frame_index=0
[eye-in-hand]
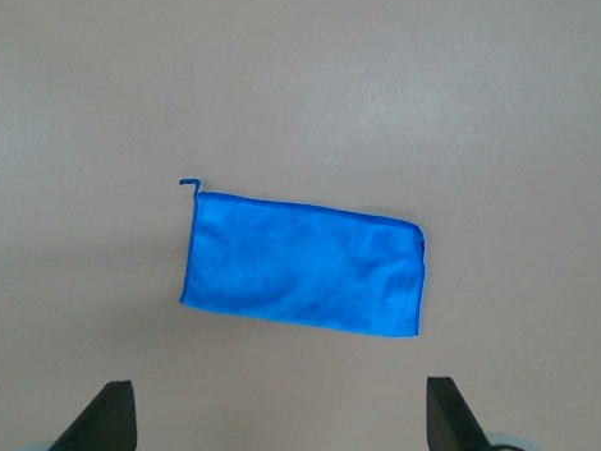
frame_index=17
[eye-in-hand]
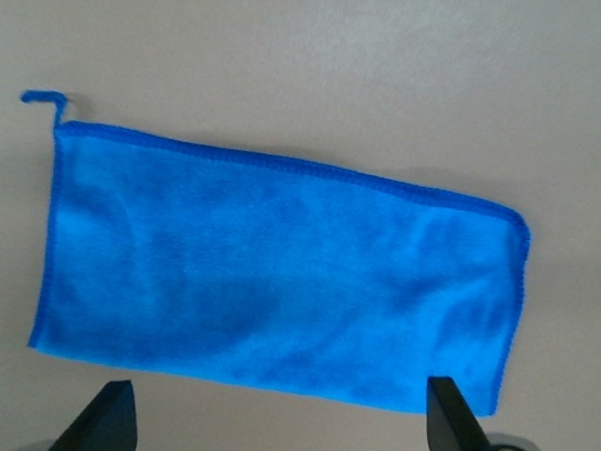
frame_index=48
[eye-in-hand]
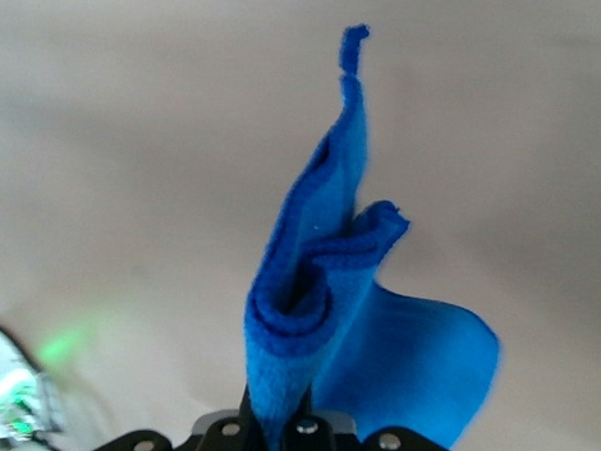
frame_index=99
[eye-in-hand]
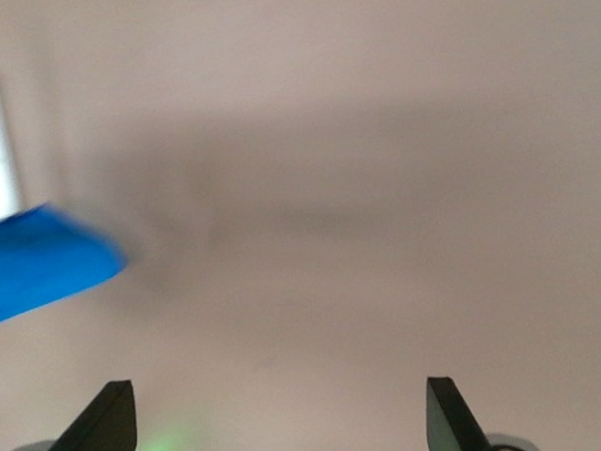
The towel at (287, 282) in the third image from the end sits 11.9 inches from the camera.
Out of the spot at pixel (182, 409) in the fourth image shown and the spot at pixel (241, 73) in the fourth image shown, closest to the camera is the spot at pixel (241, 73) in the fourth image shown.
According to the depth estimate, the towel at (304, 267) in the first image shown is 24.4 inches from the camera.
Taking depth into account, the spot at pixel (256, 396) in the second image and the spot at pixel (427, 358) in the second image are 4.4 inches apart.
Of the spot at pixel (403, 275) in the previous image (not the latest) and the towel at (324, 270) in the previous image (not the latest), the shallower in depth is the towel at (324, 270) in the previous image (not the latest).
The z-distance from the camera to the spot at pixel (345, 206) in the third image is 6.2 inches.
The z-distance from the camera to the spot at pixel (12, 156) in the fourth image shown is 29.7 inches.
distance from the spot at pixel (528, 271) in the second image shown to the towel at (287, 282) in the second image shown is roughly 5.8 inches
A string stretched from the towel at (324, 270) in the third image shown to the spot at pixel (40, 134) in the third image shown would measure 21.5 inches.
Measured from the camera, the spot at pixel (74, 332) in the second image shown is 12.2 inches away.
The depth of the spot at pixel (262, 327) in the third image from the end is 12.1 inches.
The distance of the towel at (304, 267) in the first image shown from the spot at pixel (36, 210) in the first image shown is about 13.4 inches.
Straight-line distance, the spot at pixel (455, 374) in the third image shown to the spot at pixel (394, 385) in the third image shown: 1.4 inches.
